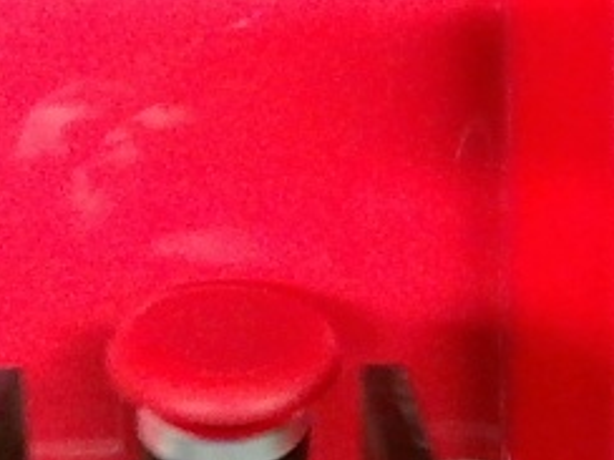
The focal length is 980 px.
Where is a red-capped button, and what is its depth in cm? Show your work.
Position in the image: (225, 358)
Edge pixels: (106, 363), (338, 363)
Apparent size = 338 − 106 = 232 px
Actual size ≈ 3.8 cm
Distance from the camera = focal length × actual size ÷ apparent size = 980 × 3.8 ÷ 232 = 16.1 cm
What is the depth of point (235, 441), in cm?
15.2
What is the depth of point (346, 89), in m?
0.173
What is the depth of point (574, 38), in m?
0.150
